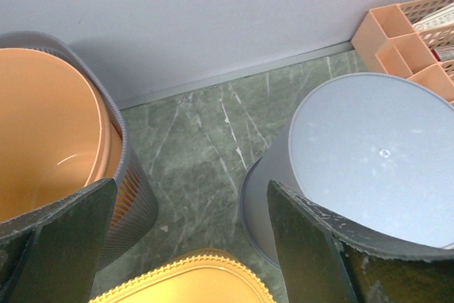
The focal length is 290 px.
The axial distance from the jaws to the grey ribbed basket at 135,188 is 3.7 in.
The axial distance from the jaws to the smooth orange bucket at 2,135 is 7.3 in.
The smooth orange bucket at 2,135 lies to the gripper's left.
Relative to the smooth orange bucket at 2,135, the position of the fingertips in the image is lower.
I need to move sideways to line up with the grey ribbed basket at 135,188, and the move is 2.8 in left.
